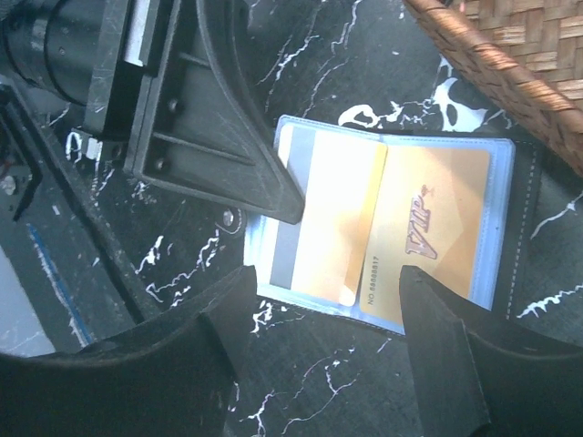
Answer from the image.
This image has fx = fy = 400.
Q1. quick check: the basket at (577,63) left or right of the tool tip
A1. right

Q2. i need the depth for the basket at (577,63)
Give it in cm.
A2. roughly 15.5cm

